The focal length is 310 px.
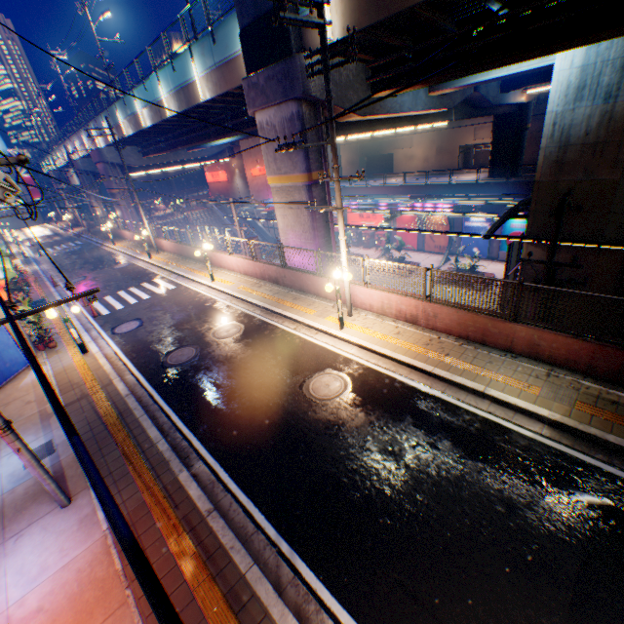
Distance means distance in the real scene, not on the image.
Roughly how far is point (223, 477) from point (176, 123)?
88.4 ft

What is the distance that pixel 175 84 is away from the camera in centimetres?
1948

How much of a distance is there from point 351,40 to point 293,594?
12132 mm

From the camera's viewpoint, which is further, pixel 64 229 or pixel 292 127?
pixel 64 229

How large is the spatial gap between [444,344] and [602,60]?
45.8ft

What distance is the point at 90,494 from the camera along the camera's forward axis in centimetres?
694

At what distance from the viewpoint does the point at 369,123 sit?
670 inches

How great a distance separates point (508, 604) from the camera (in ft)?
15.0

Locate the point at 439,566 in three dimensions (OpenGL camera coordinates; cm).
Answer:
(208, -416, -509)

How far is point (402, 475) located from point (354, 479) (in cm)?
100

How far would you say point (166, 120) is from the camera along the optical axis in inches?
887

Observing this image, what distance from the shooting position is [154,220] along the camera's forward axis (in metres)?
41.9

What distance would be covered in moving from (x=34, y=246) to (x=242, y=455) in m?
50.4

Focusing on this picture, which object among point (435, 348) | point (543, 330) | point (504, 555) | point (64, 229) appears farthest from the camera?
point (64, 229)

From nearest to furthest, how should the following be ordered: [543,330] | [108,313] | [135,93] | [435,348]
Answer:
[543,330], [435,348], [108,313], [135,93]

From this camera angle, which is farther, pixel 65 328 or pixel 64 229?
pixel 64 229

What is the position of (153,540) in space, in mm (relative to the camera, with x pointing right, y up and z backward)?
(-2987, -4311, -5883)

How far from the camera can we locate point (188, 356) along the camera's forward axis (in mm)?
11867

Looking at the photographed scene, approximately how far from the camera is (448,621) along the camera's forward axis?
4512mm

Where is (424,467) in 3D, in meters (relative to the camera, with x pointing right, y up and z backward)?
(2.39, -3.30, -6.62)

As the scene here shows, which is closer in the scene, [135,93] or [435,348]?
[435,348]

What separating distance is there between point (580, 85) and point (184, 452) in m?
20.7

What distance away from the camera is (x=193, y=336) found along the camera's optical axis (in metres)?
13.2
